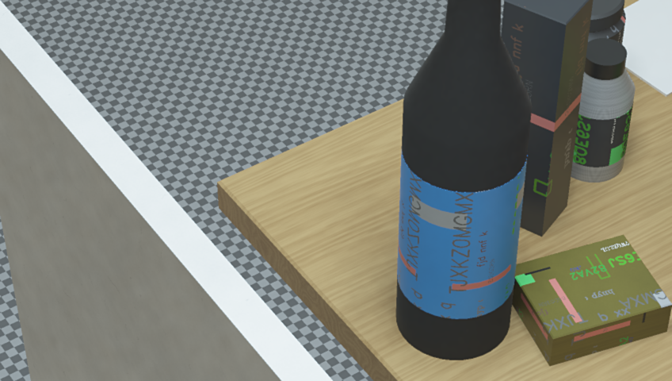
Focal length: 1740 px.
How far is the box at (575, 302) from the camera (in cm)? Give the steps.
Physical span ≈ 9.1 cm
Edge pixels: (520, 319), (654, 279)
Span in pixels = sqrt((654 - 520)^2 + (319 - 279)^2) = 140 px
Distance from the camera = focal length * physical span / span in pixels = 1740 * 9.1 / 140 = 113.1 cm
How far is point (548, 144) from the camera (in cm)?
115.2
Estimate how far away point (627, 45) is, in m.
1.361
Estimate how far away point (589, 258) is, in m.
1.157
